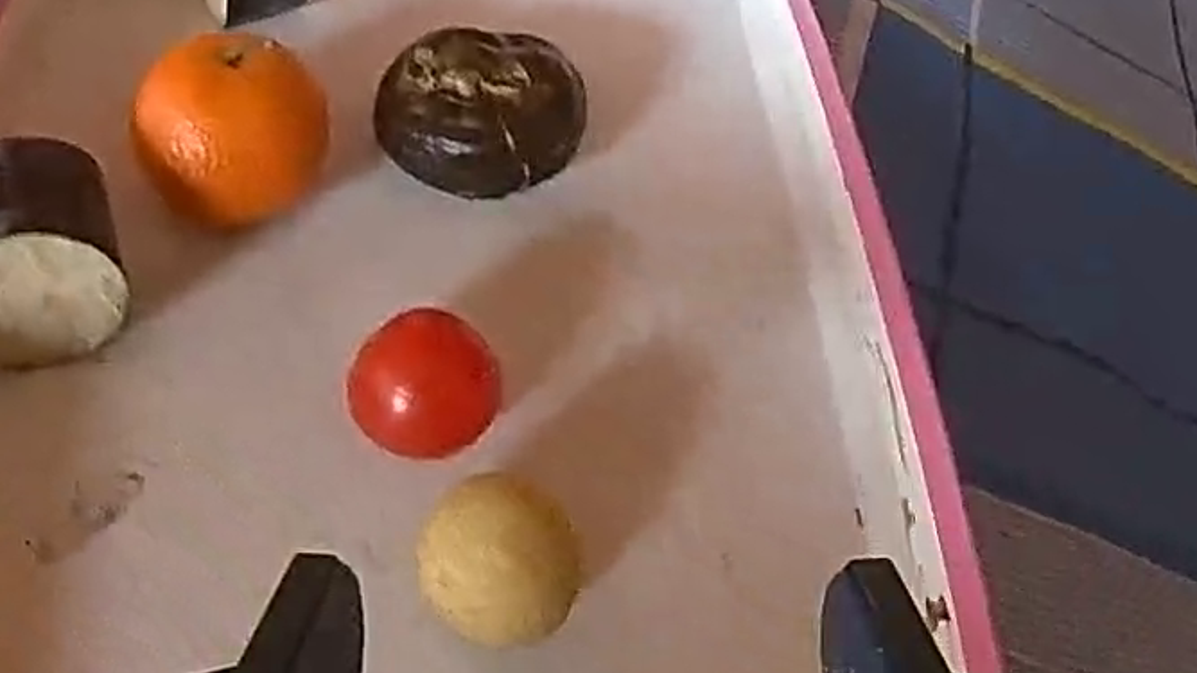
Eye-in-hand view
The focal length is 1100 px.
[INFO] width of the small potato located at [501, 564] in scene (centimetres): 3
